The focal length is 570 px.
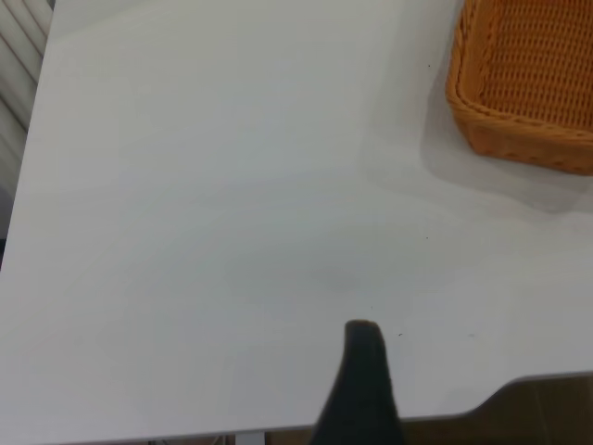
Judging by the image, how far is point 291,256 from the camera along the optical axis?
0.519 m

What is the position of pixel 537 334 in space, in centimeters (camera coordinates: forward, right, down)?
(47.2, 19.4, 8.6)

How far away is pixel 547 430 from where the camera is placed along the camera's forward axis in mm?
1021

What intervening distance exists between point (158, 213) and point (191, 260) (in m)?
0.061

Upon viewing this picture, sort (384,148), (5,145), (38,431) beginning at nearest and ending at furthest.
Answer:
(38,431) < (384,148) < (5,145)

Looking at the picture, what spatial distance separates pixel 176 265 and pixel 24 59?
1.595 ft

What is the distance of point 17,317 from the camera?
1.663 ft

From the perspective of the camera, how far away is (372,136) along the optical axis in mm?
574

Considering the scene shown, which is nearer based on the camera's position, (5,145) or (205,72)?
(205,72)

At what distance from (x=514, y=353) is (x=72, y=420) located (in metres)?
0.362

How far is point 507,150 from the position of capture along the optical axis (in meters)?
0.511

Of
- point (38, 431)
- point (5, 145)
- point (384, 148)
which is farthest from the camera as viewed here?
point (5, 145)

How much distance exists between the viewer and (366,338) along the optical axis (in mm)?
114

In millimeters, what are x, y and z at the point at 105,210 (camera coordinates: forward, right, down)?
(552, -191, -18)

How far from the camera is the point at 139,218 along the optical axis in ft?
1.792

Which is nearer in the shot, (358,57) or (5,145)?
(358,57)

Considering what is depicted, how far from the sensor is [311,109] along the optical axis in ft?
1.950

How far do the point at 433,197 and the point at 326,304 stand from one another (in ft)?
0.479

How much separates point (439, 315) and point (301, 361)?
123 mm

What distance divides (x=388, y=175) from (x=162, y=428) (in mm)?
303

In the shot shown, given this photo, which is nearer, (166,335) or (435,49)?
(166,335)

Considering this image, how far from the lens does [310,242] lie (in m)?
0.524

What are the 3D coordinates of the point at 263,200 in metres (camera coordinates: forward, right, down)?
(0.547, -0.038, -0.028)
